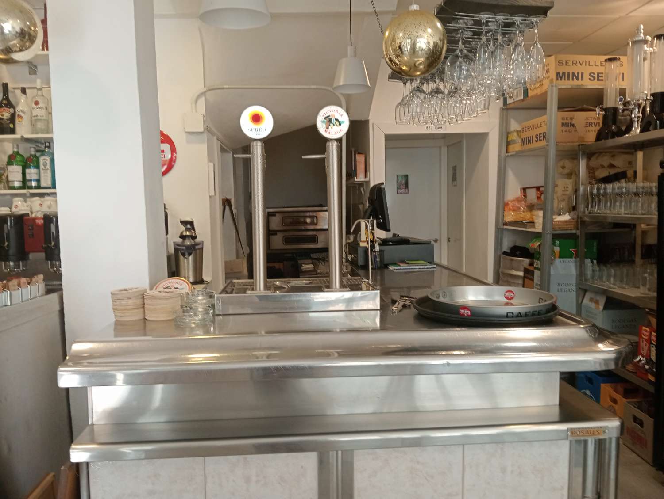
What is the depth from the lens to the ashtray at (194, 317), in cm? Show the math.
Edge pixels: (174, 318), (213, 318)
Real span across the line of sight ≈ 10.6 cm
Span in the image = 213 - 174 = 39 px
Focal length ≈ 540 px
Depth = focal length · real span / span in the image = 540 · 10.6 / 39 = 146.8 cm
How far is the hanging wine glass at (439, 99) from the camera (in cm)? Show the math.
Edge pixels: (438, 74), (440, 125)
Real span across the line of sight ≈ 24.9 cm
Span in the image = √((440 - 438)² + (125 - 74)²) = 51 px
Depth = focal length · real span / span in the image = 540 · 24.9 / 51 = 263.6 cm
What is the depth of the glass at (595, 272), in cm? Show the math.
Edge pixels: (595, 261), (595, 284)
Real span across the line of sight ≈ 14.8 cm
Span in the image = 284 - 261 = 23 px
Depth = focal length · real span / span in the image = 540 · 14.8 / 23 = 347.5 cm
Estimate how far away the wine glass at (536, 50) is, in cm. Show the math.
Edge pixels: (535, 20), (532, 86)
Real span across the line of sight ≈ 23.4 cm
Span in the image = √((535 - 532)² + (86 - 20)²) = 66 px
Depth = focal length · real span / span in the image = 540 · 23.4 / 66 = 191.5 cm
